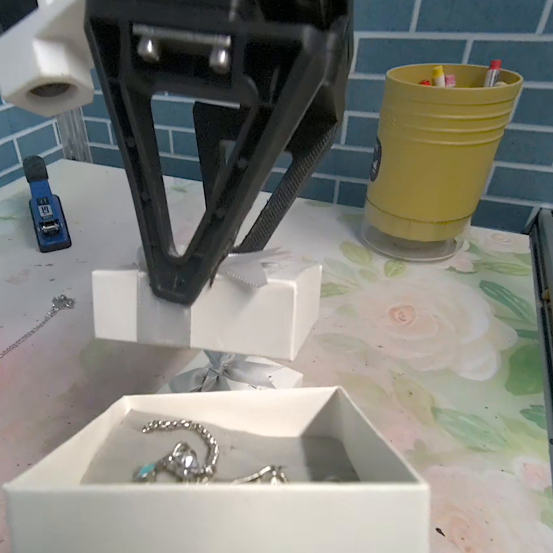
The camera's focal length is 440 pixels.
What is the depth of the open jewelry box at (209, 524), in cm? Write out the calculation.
Real size ~ 6.4 cm
Opposite edges: (7, 518), (428, 532)
Size in pixels = sqrt((428 - 7)**2 + (532 - 518)**2) = 421 px
Distance = focal length * real size / size in pixels = 440 * 6.4 / 421 = 6.7 cm
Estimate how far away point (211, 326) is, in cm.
17.0
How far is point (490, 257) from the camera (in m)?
0.47
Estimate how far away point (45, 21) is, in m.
0.16
